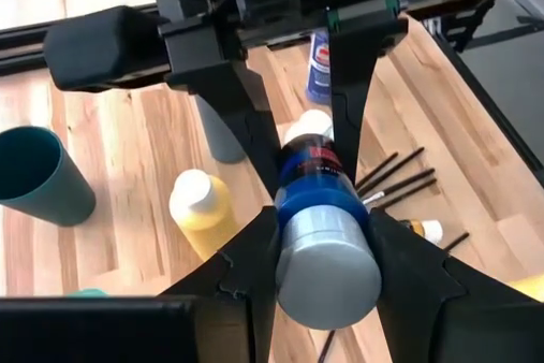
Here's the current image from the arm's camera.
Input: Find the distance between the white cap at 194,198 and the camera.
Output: 26.2 centimetres
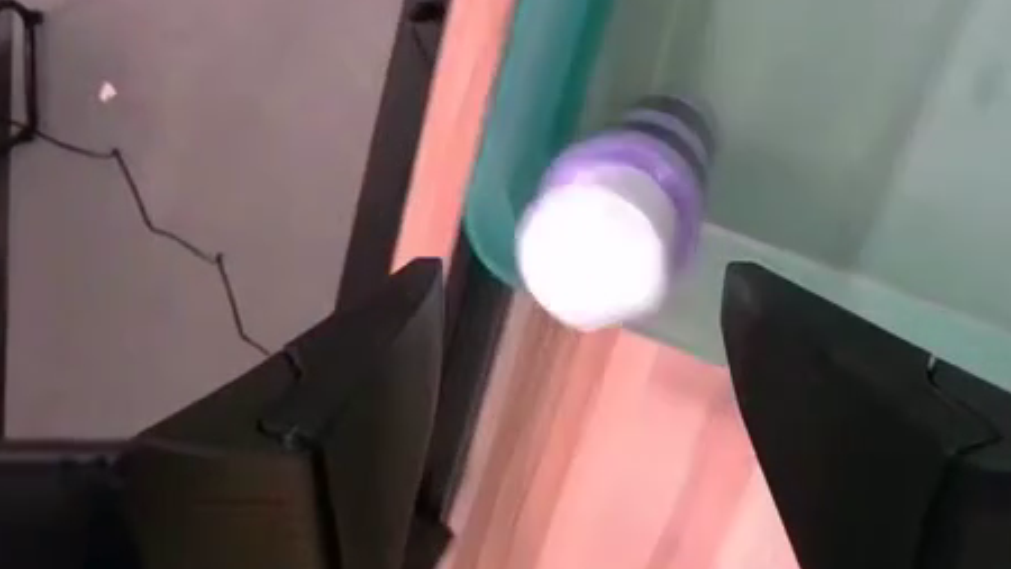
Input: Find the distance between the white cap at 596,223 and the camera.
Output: 12.6 centimetres
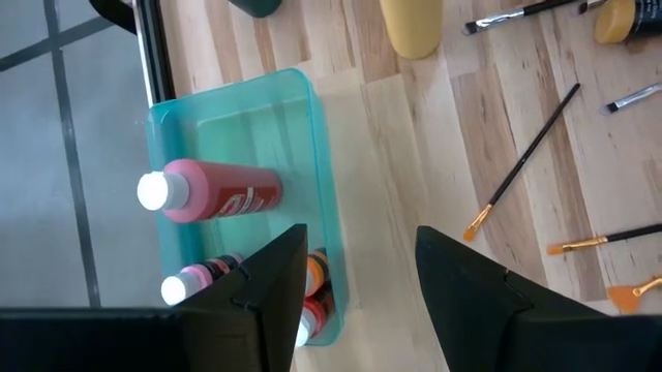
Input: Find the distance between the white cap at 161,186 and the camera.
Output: 22.9 centimetres
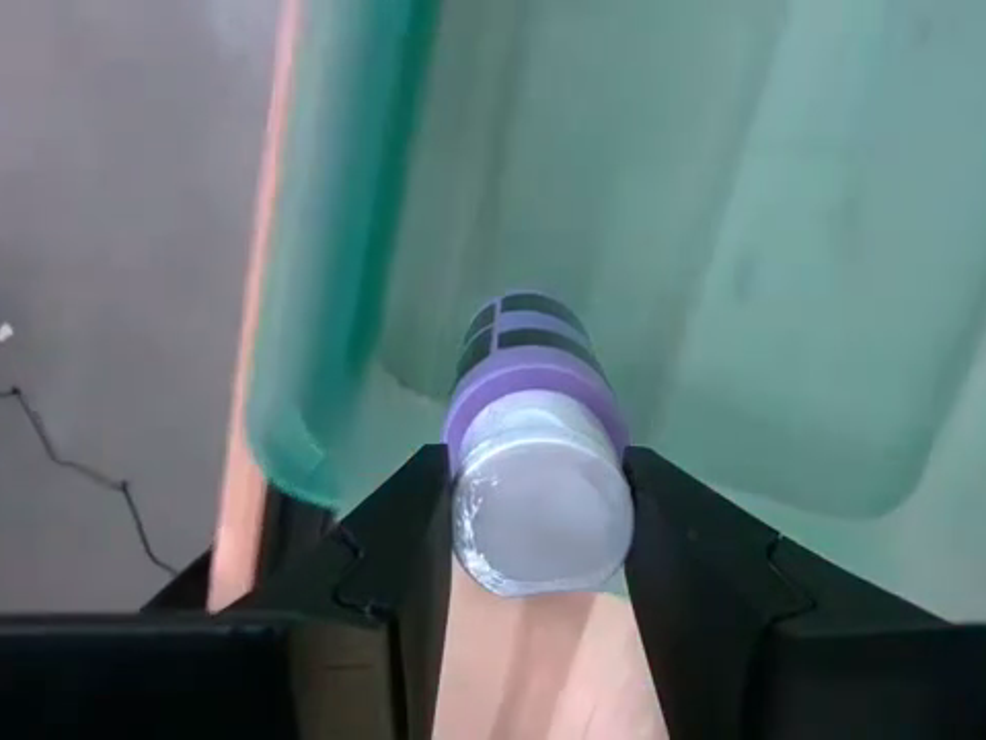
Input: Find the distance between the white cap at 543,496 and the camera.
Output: 9.0 centimetres
